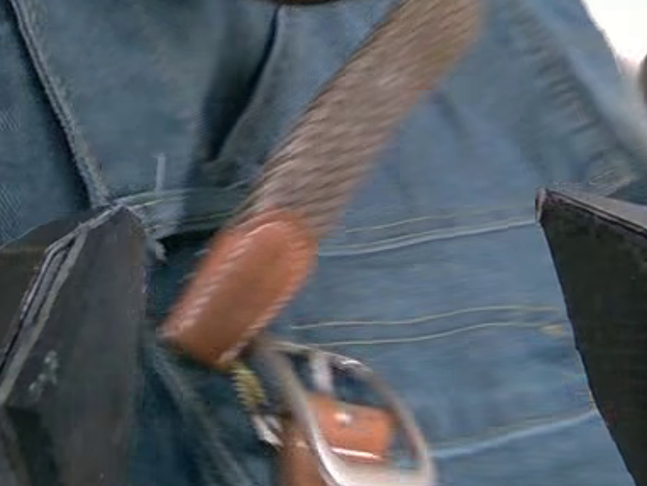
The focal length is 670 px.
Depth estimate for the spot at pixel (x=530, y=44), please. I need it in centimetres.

31.2cm

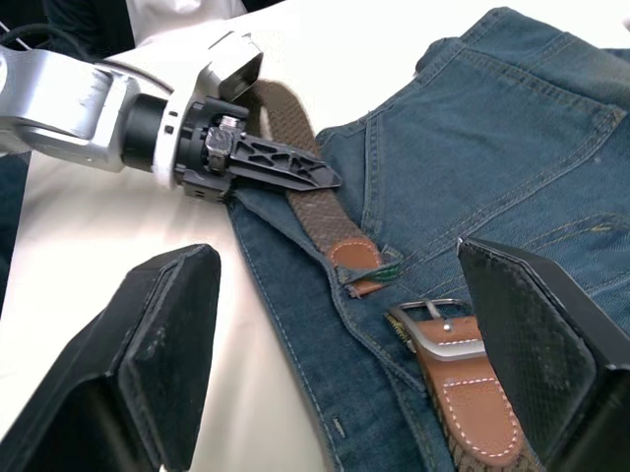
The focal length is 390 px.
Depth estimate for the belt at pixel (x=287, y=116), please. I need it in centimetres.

31.9cm

